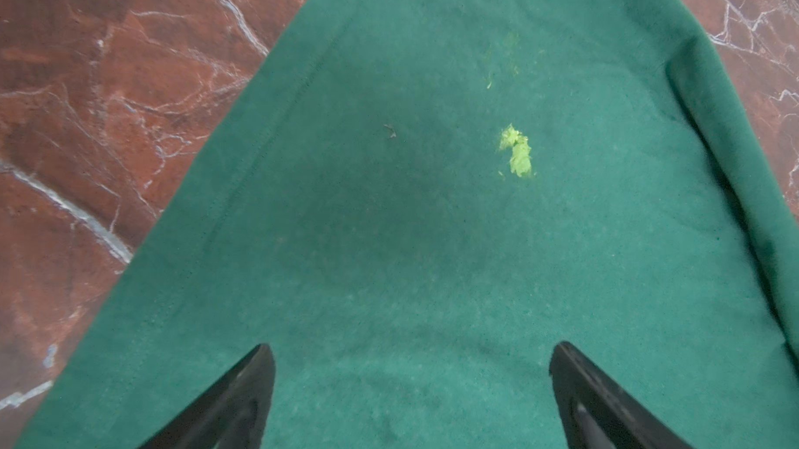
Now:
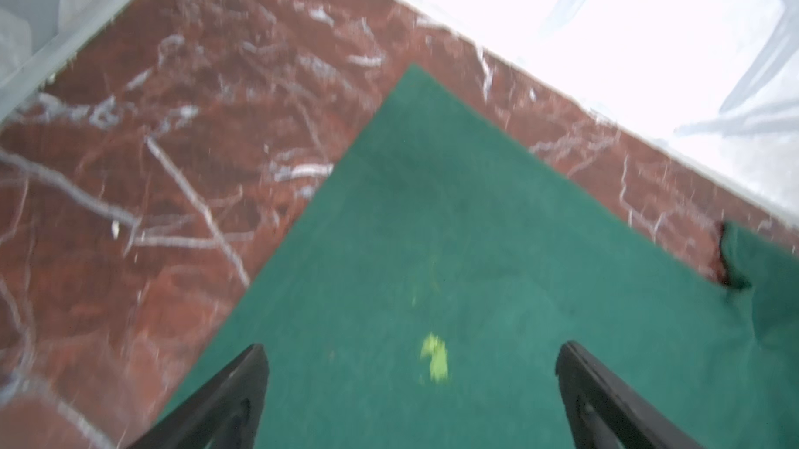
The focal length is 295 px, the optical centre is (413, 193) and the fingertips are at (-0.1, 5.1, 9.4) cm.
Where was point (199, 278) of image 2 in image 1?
[184, 29]
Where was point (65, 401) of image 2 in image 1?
[23, 168]
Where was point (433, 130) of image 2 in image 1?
out of view
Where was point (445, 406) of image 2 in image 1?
[529, 206]
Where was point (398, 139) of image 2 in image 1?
out of view
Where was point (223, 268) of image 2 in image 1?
[216, 18]
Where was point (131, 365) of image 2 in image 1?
[109, 132]
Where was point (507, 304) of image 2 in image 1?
[599, 98]
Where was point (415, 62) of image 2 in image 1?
out of view
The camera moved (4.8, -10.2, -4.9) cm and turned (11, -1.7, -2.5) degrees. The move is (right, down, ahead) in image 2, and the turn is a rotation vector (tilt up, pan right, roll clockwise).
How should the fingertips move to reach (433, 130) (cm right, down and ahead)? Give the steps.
Same point in image 1: out of view, so can't triangulate
Depth by eye ≈ 27.4 cm
Right of the camera ≈ 1.8 cm
Down from the camera ≈ -5.5 cm
From the fingertips = (right, down, depth) - fingertips = (1.8, -5.5, 27.4) - (-0.1, 5.1, 9.4) = (1.9, -10.6, 18.0) cm
Would closing now pinch that exact spot? no
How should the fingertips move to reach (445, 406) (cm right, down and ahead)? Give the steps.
Same point in image 1: (529, 206)
Lens distortion: small, but non-square pixels can throw off triangulation
Depth by eye ≈ 21.2 cm
Right of the camera ≈ 2.4 cm
Down from the camera ≈ 14.4 cm
From the fingertips = (right, down, depth) - fingertips = (2.4, 14.4, 21.2) - (-0.1, 5.1, 9.4) = (2.5, 9.3, 11.8) cm
Would closing now pinch that exact spot? no
